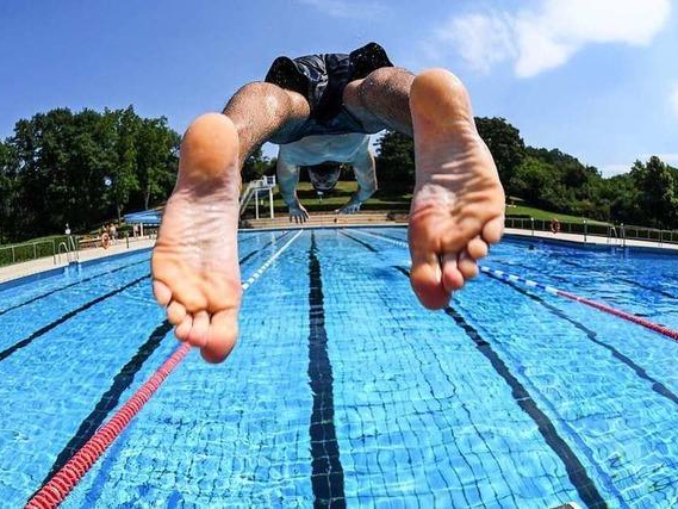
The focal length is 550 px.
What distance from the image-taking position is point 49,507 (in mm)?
2176

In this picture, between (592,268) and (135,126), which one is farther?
(135,126)

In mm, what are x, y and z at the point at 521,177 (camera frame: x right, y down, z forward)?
(13561, -5769, 41227)

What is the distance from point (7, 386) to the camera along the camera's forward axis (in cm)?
466

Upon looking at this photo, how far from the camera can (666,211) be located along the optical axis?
26.3 metres

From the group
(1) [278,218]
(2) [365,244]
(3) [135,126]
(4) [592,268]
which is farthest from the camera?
(3) [135,126]

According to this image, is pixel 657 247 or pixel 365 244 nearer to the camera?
pixel 657 247

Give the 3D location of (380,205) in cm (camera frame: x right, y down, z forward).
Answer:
(267, -314, 3537)

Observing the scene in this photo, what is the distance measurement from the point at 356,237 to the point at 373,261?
301 inches

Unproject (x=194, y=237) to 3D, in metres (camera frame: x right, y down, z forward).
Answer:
(-0.50, -0.06, 1.91)

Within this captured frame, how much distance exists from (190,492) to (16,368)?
3.01 meters

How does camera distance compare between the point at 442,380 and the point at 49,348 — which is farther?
the point at 49,348

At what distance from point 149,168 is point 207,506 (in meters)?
38.5

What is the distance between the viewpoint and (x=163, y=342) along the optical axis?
5.84m

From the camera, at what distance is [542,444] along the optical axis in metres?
3.48

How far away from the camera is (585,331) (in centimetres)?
584

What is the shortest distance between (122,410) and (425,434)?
1.90 metres

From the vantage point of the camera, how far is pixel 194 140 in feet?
6.32

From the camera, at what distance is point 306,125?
3614 mm

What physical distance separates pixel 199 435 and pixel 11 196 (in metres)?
41.4

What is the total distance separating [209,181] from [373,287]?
22.0 ft

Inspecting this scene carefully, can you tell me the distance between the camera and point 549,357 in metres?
5.08

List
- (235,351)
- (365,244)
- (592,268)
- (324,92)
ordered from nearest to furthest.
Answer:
(324,92), (235,351), (592,268), (365,244)
